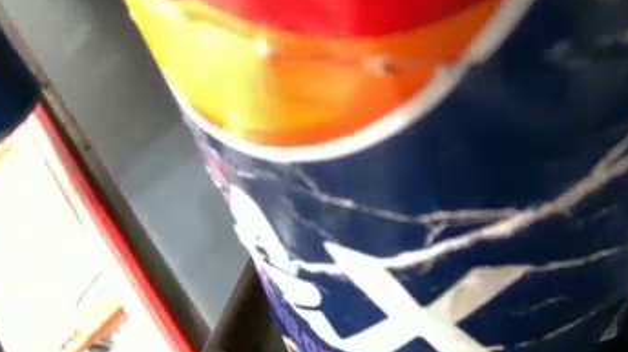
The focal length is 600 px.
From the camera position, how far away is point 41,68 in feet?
1.058

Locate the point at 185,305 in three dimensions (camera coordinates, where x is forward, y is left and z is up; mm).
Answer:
(228, 47, -49)

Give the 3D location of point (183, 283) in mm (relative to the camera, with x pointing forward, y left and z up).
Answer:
(231, 49, -41)

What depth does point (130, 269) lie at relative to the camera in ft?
0.791

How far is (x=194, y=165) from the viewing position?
0.858ft

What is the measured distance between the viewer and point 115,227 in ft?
0.832

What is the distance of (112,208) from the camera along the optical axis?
260 mm

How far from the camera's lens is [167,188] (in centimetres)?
25.8

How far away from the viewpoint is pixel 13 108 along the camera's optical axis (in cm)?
24.2

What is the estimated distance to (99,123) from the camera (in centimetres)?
28.8

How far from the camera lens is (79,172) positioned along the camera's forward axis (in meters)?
0.273

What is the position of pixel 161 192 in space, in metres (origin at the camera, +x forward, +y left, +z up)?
(0.258, 0.063, -0.007)
